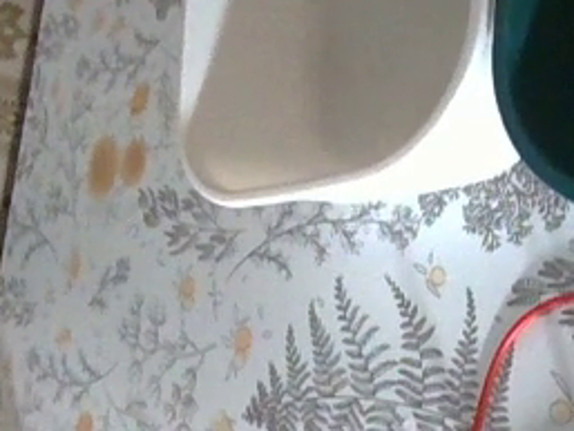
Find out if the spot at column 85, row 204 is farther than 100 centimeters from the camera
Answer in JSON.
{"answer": false}
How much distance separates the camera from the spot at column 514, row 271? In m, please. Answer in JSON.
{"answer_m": 0.301}
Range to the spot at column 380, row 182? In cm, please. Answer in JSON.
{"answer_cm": 28.5}
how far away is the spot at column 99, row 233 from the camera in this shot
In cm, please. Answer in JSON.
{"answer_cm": 55.4}
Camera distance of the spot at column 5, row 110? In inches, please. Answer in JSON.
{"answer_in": 29.6}
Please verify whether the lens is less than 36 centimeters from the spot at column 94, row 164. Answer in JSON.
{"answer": false}
